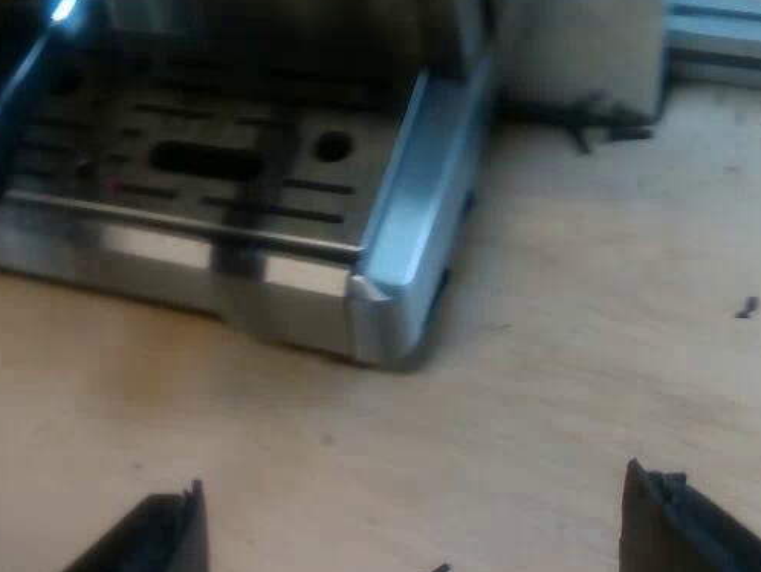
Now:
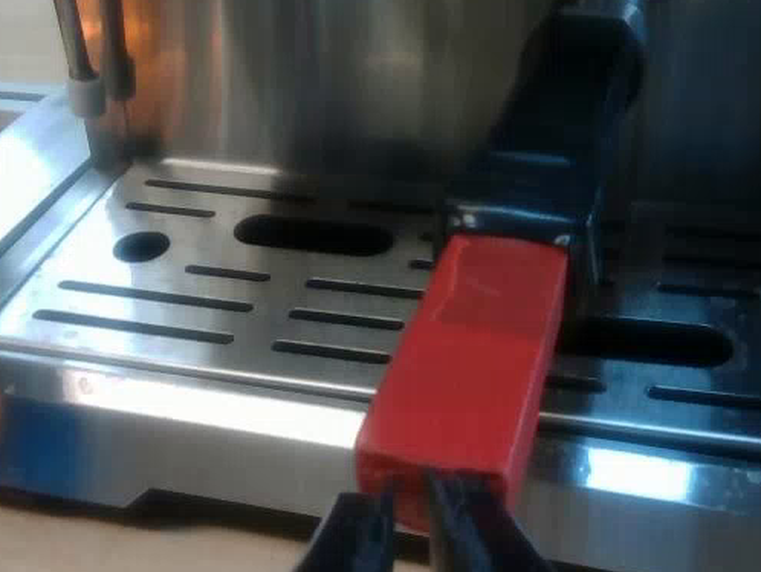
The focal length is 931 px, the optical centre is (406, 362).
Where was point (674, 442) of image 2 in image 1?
[201, 232]
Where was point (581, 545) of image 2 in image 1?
[172, 289]
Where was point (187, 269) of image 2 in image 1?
out of view
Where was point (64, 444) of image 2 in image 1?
out of view
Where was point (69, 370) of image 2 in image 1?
out of view
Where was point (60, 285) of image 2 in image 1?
out of view
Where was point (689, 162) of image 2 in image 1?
[287, 14]
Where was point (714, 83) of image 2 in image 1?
out of view
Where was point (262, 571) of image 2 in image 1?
[30, 297]
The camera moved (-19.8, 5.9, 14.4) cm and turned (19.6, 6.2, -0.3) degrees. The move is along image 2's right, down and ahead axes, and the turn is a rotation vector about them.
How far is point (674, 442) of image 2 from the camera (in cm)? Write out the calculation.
In image 1: (201, 232)
Lens distortion: small
Without the rotation = (201, 232) rotated by (-19.6, -6.2, 0.3) degrees = (88, 554)
Disparity in x = 88 - 674 = -586 px
Pixels from centre = 88 - 406 = -318 px
Depth = (focal length × move right - pixels from centre × move ahead) / disparity = (931 × (-19.8) - (-318) × 14.4) / (-586) = (-18433.8 - (-4579.2)) / (-586) = -13854.6 / (-586) = 23.6 cm
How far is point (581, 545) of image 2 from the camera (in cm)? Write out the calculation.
In image 1: (172, 289)
Lens distortion: small
Without the rotation = (172, 289) rotated by (-19.6, -6.2, 0.3) degrees = (50, 615)
Disparity in x = 50 - 581 = -531 px
Pixels from centre = 50 - 406 = -356 px
Depth = (focal length × move right - pixels from centre × move ahead) / disparity = (931 × (-19.8) - (-356) × 14.4) / (-531) = (-18433.8 - (-5126.4)) / (-531) = -13307.4 / (-531) = 25.1 cm
